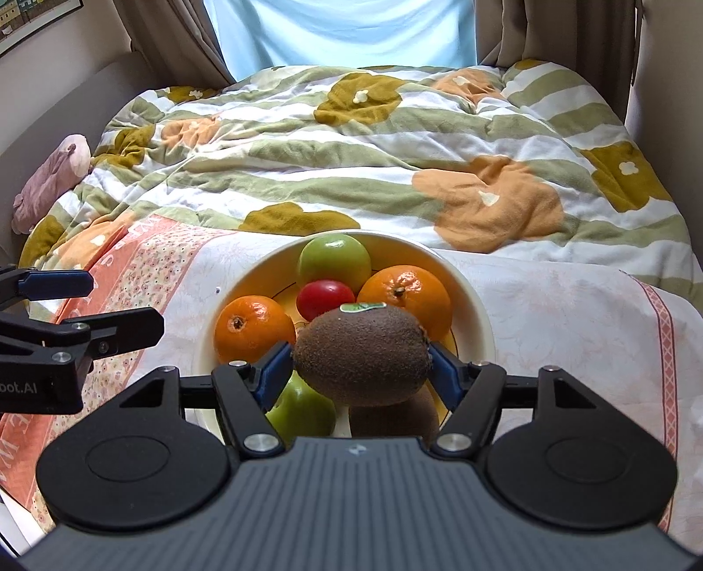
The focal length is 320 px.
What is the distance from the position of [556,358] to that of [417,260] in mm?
127

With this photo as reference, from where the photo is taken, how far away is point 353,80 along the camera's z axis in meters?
0.829

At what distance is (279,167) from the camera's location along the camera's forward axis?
728 mm

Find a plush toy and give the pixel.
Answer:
(48, 180)

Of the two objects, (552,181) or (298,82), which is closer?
(552,181)

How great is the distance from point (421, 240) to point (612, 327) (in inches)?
13.32

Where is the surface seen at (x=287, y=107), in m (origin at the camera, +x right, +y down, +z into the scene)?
(-0.201, -0.480, 0.873)

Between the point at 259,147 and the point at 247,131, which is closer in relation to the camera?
the point at 259,147

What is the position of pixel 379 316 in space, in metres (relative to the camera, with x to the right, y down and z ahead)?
(0.009, 0.017, 0.120)

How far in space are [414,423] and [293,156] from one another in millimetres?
683

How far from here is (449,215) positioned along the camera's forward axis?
20.82 inches

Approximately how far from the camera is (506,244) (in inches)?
19.52

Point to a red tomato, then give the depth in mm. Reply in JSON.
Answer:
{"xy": [325, 299], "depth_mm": 192}

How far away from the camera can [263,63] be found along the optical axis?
1.289 metres

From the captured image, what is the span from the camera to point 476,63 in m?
1.054

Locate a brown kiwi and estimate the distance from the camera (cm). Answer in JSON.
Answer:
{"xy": [363, 354], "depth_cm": 11.2}

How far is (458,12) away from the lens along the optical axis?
3.050 ft

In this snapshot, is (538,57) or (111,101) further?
(111,101)

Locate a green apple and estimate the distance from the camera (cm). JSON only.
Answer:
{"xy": [334, 262], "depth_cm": 21.4}

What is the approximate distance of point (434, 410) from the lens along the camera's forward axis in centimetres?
16.4

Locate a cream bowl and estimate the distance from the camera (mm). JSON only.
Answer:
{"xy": [477, 308], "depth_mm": 195}

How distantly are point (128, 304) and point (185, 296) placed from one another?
0.084m
